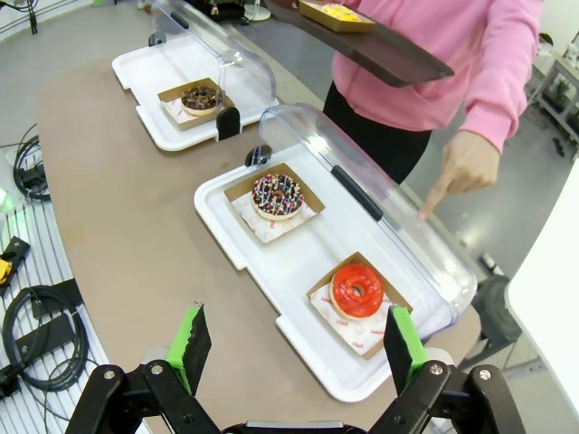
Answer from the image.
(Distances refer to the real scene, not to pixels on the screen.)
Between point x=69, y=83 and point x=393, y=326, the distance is 1.001 meters.
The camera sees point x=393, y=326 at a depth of 0.133 meters.
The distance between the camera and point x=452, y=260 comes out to 0.408 meters.
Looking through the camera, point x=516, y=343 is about 1.459 meters away.
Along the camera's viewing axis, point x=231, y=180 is 0.606 meters out.
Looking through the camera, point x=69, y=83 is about 0.724 meters away.
